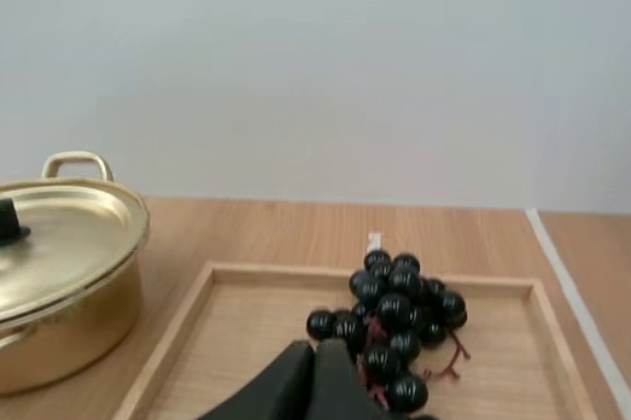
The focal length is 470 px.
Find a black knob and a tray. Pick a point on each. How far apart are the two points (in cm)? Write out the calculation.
Black knob: at (0, 227), depth ≈ 28.5 cm
Tray: at (518, 416), depth ≈ 27.4 cm
Gap in the image plane ≈ 33.3 cm
Depth gap = 28.5 - 27.4 = 1.1 cm
Straight-line distance = sqrt(gap in the image plane^2 + depth gap^2) = sqrt(33.3^2 + 1.1^2) = 33.3 cm
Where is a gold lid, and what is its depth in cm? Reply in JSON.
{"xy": [86, 225], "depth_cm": 32.0}
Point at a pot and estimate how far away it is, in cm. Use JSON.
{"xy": [62, 239], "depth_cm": 30.0}
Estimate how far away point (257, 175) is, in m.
0.49
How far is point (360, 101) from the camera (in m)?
0.44
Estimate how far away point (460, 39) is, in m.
0.41
